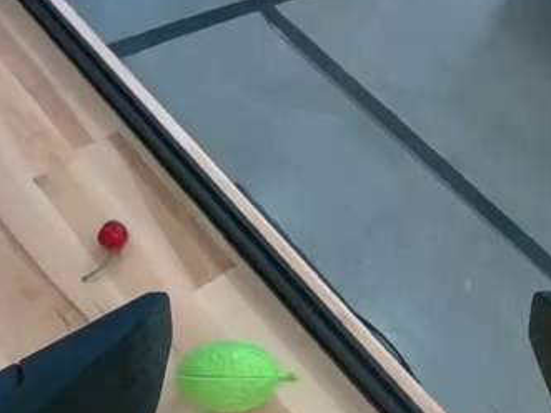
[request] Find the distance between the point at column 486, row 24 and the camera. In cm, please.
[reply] Maybe 235.4 cm.
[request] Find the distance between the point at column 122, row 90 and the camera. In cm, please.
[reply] Maybe 52.7 cm.
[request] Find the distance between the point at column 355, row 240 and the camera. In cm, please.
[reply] Maybe 155.5 cm.
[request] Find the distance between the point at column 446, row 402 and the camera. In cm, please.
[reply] Maybe 132.6 cm.
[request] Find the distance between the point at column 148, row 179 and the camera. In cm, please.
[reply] Maybe 49.1 cm.
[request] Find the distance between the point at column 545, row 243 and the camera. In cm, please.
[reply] Maybe 169.7 cm.
